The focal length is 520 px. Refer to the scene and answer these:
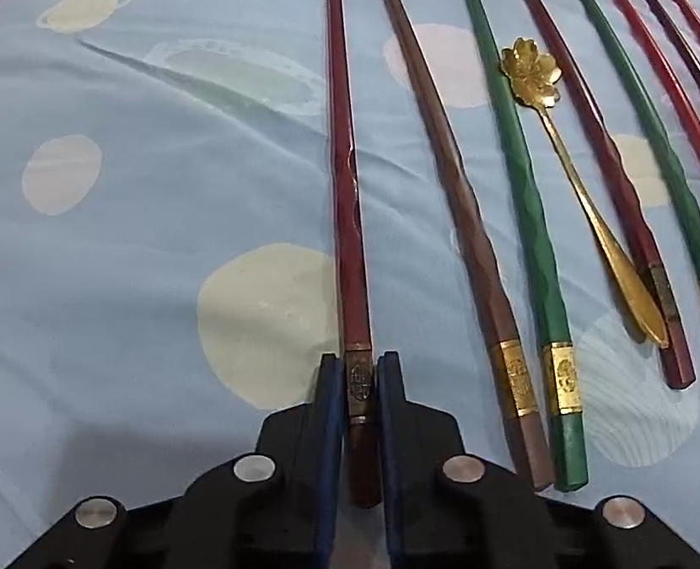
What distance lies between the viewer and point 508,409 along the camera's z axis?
128mm

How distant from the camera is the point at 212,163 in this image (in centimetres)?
15.3

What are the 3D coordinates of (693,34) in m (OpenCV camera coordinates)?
(0.185, -0.129, 0.209)

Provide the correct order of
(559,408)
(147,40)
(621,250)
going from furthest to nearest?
1. (147,40)
2. (621,250)
3. (559,408)

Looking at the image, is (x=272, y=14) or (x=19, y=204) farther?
(x=272, y=14)

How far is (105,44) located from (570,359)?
0.197 m

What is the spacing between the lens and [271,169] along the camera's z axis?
153mm

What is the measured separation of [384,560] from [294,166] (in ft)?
0.372

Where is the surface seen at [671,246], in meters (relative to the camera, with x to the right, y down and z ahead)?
(0.110, -0.011, 0.153)

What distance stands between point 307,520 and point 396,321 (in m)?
0.074

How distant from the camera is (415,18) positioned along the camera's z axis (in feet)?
0.612

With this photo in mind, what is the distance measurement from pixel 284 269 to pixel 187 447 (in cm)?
5.4

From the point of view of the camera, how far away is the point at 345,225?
146mm

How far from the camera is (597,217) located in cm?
15.4

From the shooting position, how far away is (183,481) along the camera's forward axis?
0.117m

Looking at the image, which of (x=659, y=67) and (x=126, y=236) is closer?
(x=126, y=236)

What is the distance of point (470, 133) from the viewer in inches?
6.46

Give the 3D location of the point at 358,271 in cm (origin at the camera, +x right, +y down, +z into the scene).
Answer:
(0.2, -0.4, 14.1)

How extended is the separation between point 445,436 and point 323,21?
0.161m

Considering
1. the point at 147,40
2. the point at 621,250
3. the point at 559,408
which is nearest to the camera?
the point at 559,408

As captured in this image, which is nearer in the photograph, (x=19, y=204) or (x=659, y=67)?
(x=19, y=204)

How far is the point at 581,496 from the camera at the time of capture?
12.1 centimetres

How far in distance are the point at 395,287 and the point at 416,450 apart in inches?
2.45
